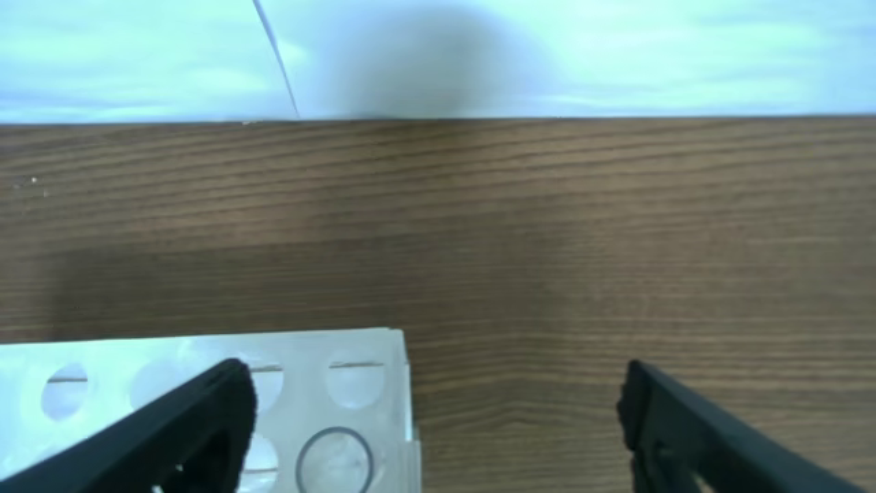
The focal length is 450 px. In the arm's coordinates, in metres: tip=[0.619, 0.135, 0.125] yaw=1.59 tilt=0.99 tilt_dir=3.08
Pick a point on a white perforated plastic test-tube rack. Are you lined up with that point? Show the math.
White perforated plastic test-tube rack: at (333, 444)
Spot straight below the gripper: (429, 409)
Offset right in the image ≈ -0.030 m
Offset up in the image ≈ -0.014 m
Image right, in the arm's axes = (cos(yaw), sin(yaw)) = (cos(1.59), sin(1.59)) = (-0.019, 1.000)
Image up, in the arm's axes = (-sin(yaw), cos(yaw)) = (-1.000, -0.019)
Move = offset right × image right + offset up × image up = -0.030 × (-0.019, 1.000) + (-0.014) × (-1.000, -0.019) = (0.015, -0.030) m
Target = tip + move = (0.619, 0.135) + (0.015, -0.030) = (0.634, 0.105) m
Length of the move = √(0.015² + (-0.030)²) = 0.034 m
Lined up (within 0.02 m)? 0.034 ≥ 0.02, so no
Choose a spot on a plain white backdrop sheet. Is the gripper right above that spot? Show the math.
Plain white backdrop sheet: at (138, 60)
Spot straight below the gripper: (429, 409)
Offset right in the image ≈ -0.157 m
Offset up in the image ≈ 0.164 m
Image right, in the arm's axes = (cos(yaw), sin(yaw)) = (cos(1.59), sin(1.59)) = (-0.019, 1.000)
Image up, in the arm's axes = (-sin(yaw), cos(yaw)) = (-1.000, -0.019)
Move = offset right × image right + offset up × image up = -0.157 × (-0.019, 1.000) + 0.164 × (-1.000, -0.019) = (-0.161, -0.160) m
Target = tip + move = (0.619, 0.135) + (-0.161, -0.160) = (0.458, -0.025) m
Length of the move = √((-0.161)² + (-0.160)²) = 0.227 m
Lined up (within 0.02 m)? 0.227 ≥ 0.02, so no
